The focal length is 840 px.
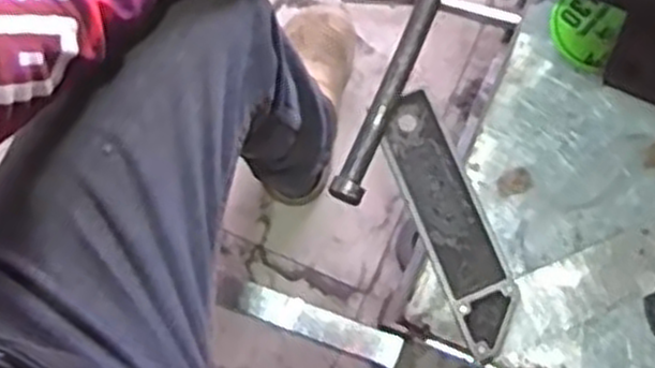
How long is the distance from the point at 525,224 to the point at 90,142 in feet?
0.990

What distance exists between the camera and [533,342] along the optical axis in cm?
54.2

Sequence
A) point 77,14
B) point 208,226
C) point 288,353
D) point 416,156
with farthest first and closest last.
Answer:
point 288,353
point 208,226
point 416,156
point 77,14

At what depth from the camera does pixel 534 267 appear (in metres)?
0.552

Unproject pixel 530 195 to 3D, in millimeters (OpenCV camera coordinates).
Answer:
(138, 8, 564)

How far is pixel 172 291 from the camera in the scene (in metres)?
0.597

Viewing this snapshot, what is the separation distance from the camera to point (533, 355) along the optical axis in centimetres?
54.2

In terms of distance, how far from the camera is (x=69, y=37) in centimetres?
49.9

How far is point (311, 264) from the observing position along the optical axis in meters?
1.087

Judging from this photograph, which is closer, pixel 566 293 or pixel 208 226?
pixel 566 293

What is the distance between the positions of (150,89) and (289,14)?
559 mm

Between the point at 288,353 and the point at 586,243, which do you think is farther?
the point at 288,353

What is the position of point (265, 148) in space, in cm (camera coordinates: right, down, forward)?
(-6.6, -3.8, 90.4)

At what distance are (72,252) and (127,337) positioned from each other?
0.067m

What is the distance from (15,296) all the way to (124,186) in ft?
0.323

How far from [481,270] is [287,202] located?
0.561 meters

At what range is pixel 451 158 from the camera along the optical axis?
56.2 centimetres

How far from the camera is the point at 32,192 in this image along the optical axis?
0.578 meters

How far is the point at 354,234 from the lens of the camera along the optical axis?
1.084 m

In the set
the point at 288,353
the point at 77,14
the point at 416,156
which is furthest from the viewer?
the point at 288,353

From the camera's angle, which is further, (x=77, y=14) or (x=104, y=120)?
(x=104, y=120)

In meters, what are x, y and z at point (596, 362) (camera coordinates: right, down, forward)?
(0.176, 0.117, 0.542)
